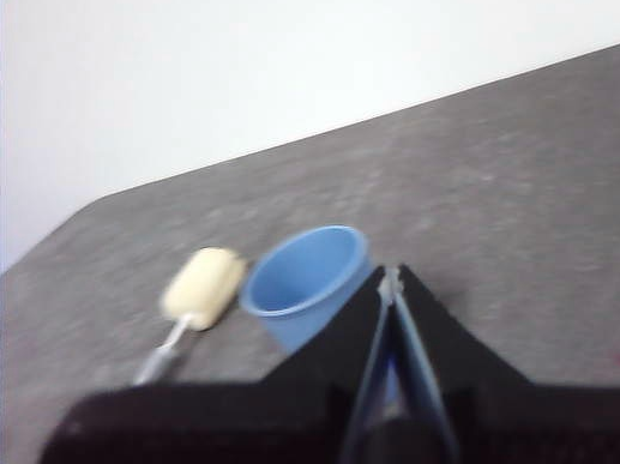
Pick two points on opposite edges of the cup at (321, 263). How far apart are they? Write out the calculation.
Actual size ~ 8.1 cm
Endpoints: (262, 322), (356, 229)
Size in pixels = sqrt((356 - 262)**2 + (322 - 229)**2) = 132 px
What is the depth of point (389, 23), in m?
0.772
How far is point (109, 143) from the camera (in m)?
1.000
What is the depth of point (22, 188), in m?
1.075
